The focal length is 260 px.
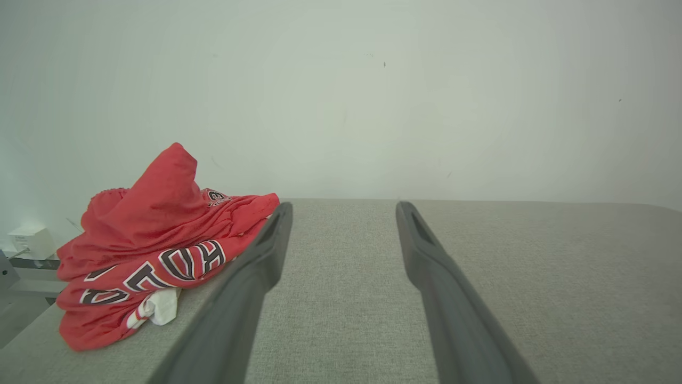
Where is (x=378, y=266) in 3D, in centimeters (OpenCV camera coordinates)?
(4.5, 9.5, 30.0)

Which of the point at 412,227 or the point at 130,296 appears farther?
the point at 130,296

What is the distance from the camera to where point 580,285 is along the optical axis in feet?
0.90

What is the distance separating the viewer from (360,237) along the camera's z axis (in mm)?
354

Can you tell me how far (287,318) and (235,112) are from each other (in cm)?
48.9

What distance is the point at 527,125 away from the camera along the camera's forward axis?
590mm

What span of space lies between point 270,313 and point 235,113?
476 mm

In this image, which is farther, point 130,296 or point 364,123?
point 364,123

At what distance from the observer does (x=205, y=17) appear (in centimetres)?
51.8

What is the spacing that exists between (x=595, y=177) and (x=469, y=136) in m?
0.36

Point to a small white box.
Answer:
(29,240)

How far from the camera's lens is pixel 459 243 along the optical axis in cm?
34.2

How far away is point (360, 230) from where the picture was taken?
14.57 inches

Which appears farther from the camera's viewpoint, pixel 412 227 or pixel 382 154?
pixel 382 154

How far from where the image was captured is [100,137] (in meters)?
0.61

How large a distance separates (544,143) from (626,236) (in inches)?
11.71

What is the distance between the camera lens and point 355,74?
0.56 metres

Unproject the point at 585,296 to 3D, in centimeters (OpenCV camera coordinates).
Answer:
(26.0, 11.8, 26.0)
